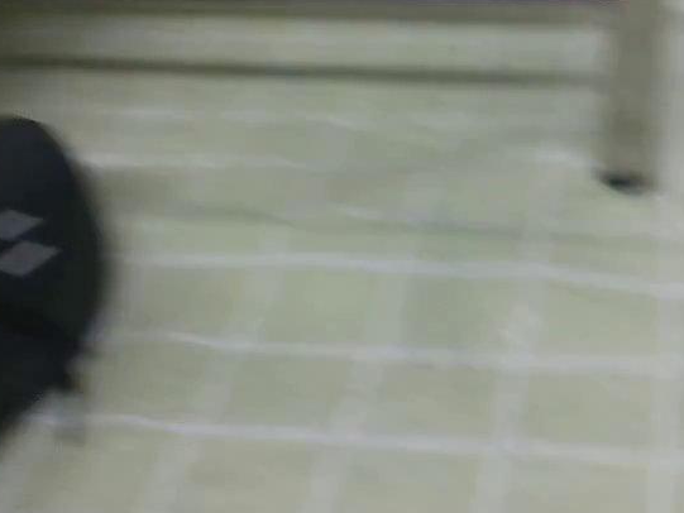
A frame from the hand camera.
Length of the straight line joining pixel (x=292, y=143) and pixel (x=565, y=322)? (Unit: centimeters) approx 16.5 centimeters
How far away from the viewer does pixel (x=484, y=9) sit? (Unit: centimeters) Looks like 57.9 centimeters.
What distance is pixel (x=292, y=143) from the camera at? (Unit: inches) Pixel (x=292, y=143) sits about 19.5 inches away.
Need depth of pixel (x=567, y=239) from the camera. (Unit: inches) About 16.4 inches.
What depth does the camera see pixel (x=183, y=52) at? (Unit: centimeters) Depth: 57.3 centimeters.
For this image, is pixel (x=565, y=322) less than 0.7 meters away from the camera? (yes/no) yes
